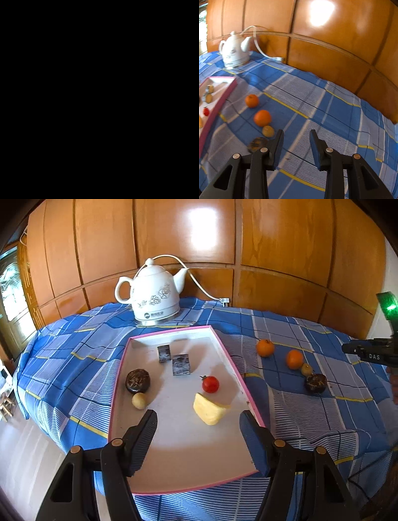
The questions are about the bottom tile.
**Question:** Which is closer to the camera if you compare the red tomato near (210, 383) and the white electric kettle near (153, 298)? Return JSON.
**Answer:** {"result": "red tomato"}

**Question:** Can you estimate how wide the red tomato near (210, 383) actually is in meters? Return JSON.
**Answer:** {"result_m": 0.026}

**Question:** From where this photo was taken, how far away is the pink-rimmed white tray near (248, 397) in meters? Return JSON.
**Answer:** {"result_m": 0.197}

**Question:** depth of the dark round fruit near (137, 381)
(in meters) Return JSON.
**Answer:** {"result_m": 0.227}

